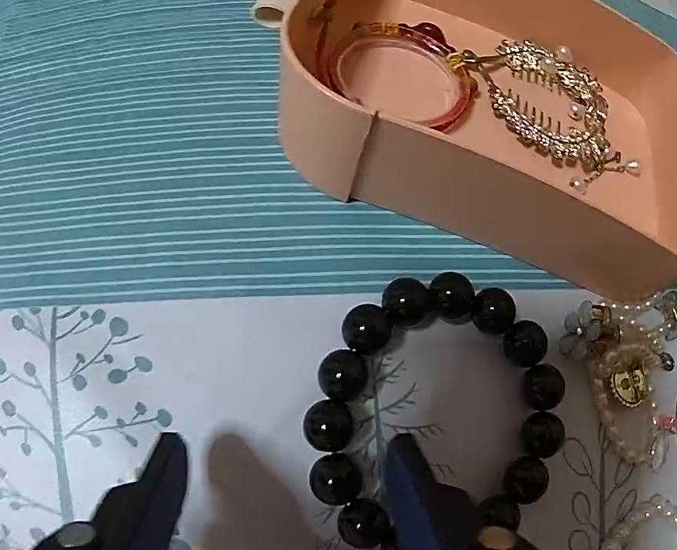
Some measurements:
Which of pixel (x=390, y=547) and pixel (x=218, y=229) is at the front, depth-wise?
Pixel (x=390, y=547)
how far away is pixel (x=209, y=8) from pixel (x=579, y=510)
Approximately 0.261 m
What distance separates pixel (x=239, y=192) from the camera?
Approximately 0.163 m
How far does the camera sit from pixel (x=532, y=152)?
Approximately 0.186 m
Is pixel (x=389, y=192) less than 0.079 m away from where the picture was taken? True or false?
False
